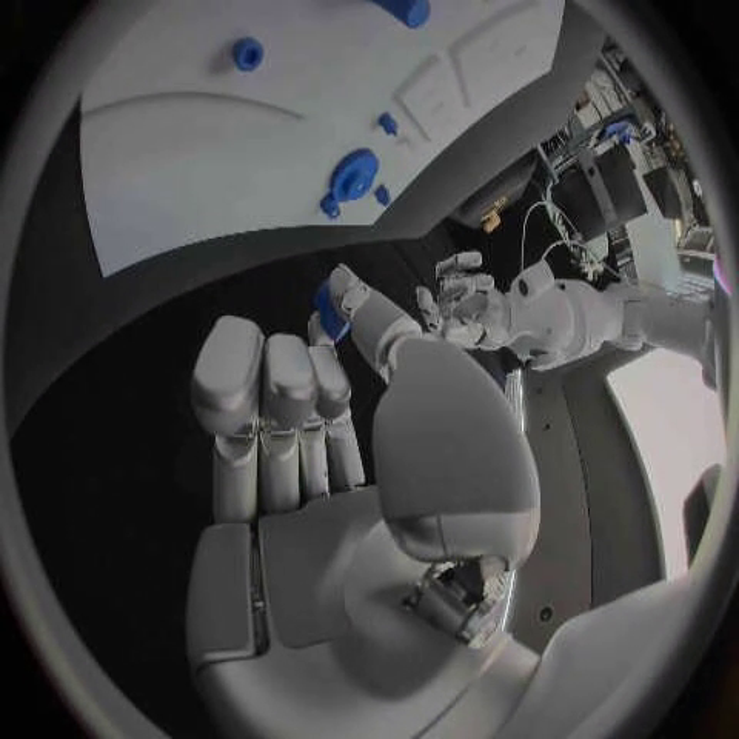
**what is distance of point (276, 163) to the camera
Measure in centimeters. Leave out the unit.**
13.1

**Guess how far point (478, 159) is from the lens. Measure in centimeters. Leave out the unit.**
31.9

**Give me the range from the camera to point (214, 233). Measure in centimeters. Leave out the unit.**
14.6

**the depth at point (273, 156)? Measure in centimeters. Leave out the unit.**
12.2

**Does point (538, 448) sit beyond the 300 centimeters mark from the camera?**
no

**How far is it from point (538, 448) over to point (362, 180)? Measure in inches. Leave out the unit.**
94.4

